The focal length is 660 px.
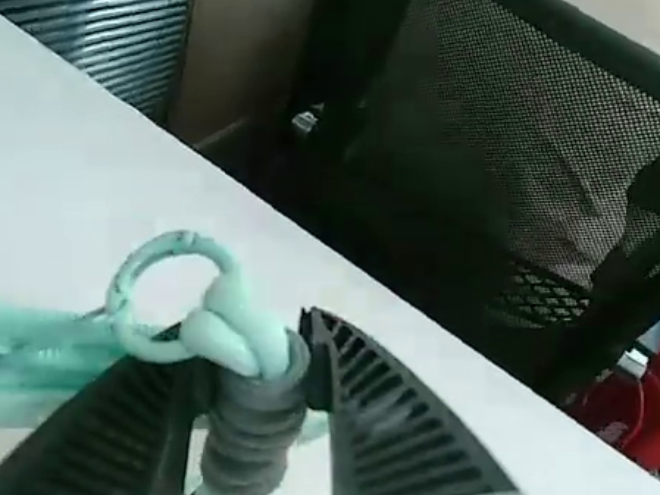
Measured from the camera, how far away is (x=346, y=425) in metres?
0.098

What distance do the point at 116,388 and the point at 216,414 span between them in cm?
2.4

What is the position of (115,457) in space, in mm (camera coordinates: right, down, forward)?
(-29, 28, 89)

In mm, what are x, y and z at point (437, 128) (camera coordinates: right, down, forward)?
(121, -135, 754)

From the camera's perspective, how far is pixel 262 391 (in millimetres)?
119

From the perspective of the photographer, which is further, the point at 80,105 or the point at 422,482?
the point at 80,105

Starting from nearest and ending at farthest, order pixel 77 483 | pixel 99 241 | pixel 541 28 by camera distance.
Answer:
1. pixel 77 483
2. pixel 99 241
3. pixel 541 28

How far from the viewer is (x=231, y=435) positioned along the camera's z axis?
124 millimetres

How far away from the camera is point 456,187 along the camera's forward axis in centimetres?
77.3

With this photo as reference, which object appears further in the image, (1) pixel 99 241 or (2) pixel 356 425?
(1) pixel 99 241

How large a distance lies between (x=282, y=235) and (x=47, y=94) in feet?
0.735

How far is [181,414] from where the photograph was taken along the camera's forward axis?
105 mm

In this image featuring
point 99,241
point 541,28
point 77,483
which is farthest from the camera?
point 541,28

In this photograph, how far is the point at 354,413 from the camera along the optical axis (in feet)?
0.328

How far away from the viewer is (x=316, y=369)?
0.394ft

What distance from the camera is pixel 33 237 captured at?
41.3 centimetres

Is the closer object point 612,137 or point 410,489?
point 410,489

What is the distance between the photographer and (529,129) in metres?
0.698

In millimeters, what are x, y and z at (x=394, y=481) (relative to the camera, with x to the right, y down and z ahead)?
(8, 29, 86)

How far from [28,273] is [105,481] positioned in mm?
343

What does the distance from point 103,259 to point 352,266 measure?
19.1 centimetres

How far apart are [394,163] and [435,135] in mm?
66

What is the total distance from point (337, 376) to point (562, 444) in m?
0.418
